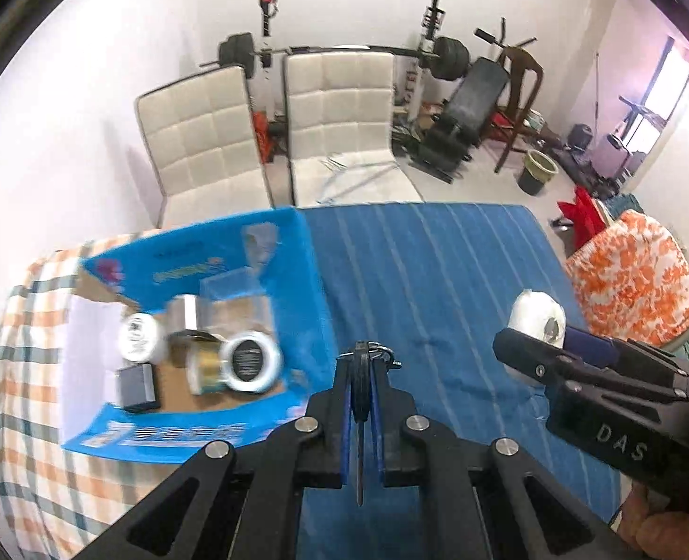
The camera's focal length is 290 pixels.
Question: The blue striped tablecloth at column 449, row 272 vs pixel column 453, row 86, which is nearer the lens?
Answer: Should be the blue striped tablecloth at column 449, row 272.

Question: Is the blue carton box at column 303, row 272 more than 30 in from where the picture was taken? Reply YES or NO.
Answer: NO.

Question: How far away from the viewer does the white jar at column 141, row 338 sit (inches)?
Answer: Looks like 11.5 in.

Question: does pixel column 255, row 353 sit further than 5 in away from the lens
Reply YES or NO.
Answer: YES.

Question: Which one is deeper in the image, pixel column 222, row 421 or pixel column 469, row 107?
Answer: pixel column 469, row 107

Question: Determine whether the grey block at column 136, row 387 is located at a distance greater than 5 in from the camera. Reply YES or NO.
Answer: YES.

